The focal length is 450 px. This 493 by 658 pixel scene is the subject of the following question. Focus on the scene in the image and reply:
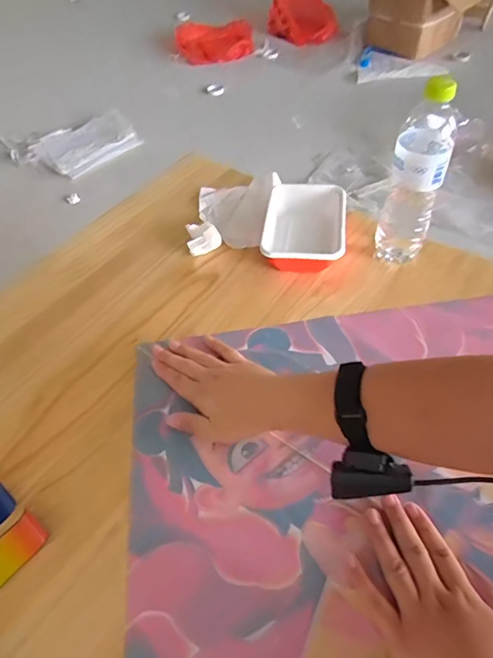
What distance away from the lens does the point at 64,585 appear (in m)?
0.42

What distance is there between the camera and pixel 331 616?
37.6 cm

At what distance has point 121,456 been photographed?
502 mm

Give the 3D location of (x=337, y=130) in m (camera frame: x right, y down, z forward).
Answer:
(0.397, -0.864, 2.009)

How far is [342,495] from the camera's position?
0.40 m

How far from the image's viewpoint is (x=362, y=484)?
15.65 inches

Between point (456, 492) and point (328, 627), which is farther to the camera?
point (456, 492)

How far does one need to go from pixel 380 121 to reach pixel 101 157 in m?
1.19

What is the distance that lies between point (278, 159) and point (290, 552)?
226.0cm

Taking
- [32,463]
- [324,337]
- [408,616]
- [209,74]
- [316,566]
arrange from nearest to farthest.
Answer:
1. [408,616]
2. [316,566]
3. [32,463]
4. [324,337]
5. [209,74]

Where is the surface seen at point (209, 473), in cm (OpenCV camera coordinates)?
(-4.0, 15.6, 47.2)

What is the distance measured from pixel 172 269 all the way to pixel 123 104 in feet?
7.34

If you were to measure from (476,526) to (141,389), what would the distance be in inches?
15.50

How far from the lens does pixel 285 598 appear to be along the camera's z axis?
1.275 feet

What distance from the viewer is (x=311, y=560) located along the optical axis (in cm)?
41.1

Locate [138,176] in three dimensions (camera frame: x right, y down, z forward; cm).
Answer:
(-48.3, -67.4, 204.6)

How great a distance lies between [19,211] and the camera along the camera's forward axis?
1.82m

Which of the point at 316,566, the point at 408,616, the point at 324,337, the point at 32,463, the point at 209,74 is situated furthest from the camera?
the point at 209,74

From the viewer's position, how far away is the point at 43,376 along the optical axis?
0.54 m

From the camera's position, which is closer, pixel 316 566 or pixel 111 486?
pixel 316 566

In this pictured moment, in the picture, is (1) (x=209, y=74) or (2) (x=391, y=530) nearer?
(2) (x=391, y=530)

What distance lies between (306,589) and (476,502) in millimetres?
195

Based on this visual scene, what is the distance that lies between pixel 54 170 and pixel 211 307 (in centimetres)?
169.1
